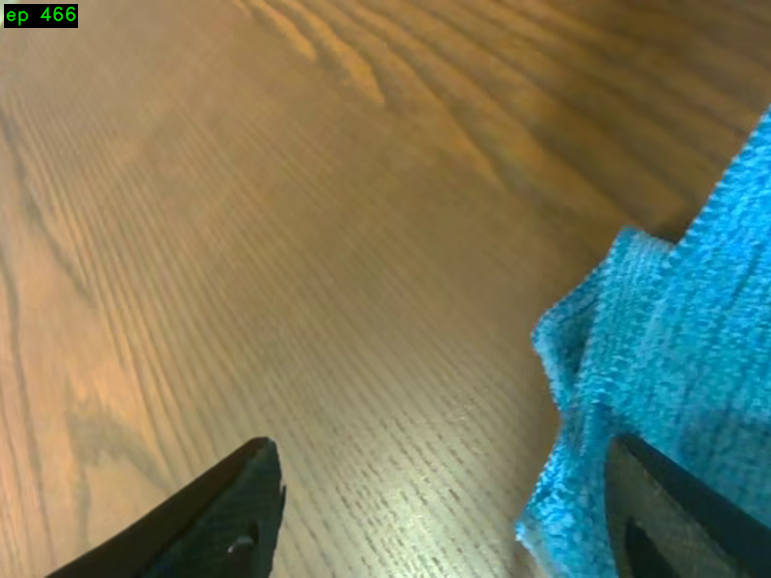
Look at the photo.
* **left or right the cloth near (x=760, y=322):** right
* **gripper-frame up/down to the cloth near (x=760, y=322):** up by 21 millimeters
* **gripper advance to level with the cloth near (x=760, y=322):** 21 millimeters
